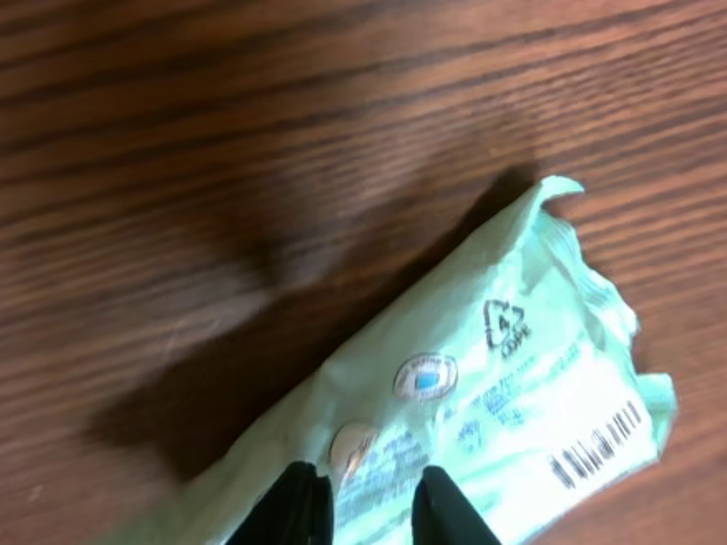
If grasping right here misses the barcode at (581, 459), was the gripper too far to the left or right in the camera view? left
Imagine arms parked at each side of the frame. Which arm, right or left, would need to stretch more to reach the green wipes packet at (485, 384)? left
